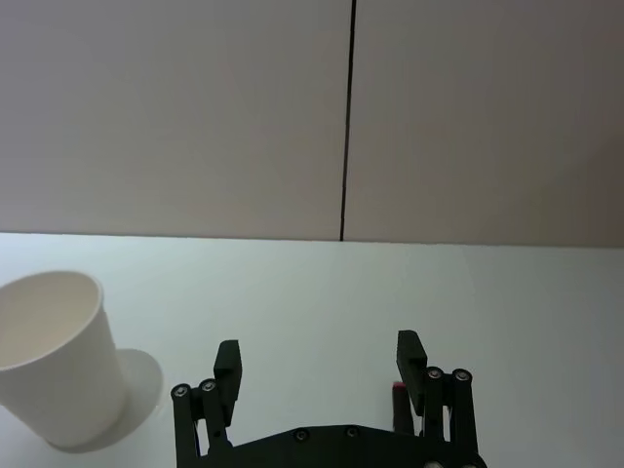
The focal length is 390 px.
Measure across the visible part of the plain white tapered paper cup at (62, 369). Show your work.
Physical span ~ 13.5 cm
Endpoints: (62, 271), (62, 447)
Span in the image = 447 - 271 = 176 px
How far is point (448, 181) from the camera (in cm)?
44.1
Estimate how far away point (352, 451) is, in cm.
10.8
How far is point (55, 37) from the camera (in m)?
0.369
